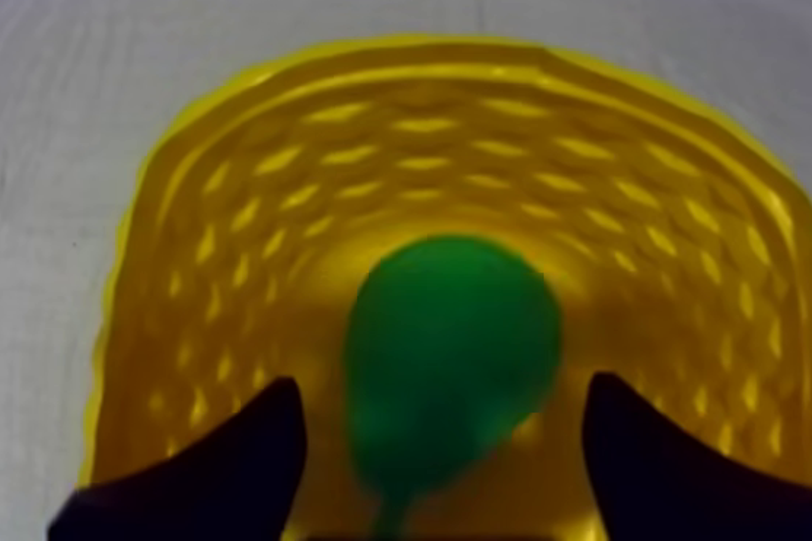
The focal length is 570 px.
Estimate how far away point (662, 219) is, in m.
0.184
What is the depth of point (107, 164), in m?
0.219
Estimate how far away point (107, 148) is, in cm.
22.1
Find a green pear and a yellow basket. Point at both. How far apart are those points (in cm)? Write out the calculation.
Green pear: at (451, 350), depth: about 21.3 cm
Yellow basket: at (442, 123), depth: about 16.4 cm
Difference across the image: about 7.4 cm
Depth difference = 21.3 - 16.4 = 4.9 cm
Straight-line distance = sqrt(difference across the image^2 + depth difference^2) = sqrt(7.4^2 + 4.9^2) = 8.9 cm
